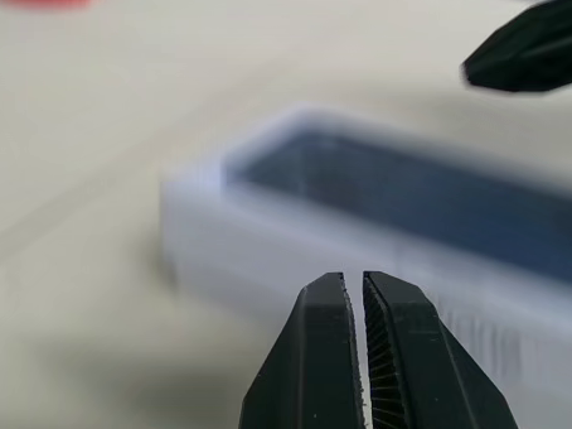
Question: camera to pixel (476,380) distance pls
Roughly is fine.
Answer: 6 centimetres.

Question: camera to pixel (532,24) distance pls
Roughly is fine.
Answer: 18 centimetres.

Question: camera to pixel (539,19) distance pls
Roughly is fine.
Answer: 18 centimetres.

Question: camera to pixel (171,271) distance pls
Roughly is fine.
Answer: 17 centimetres.

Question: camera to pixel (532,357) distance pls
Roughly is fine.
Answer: 12 centimetres.

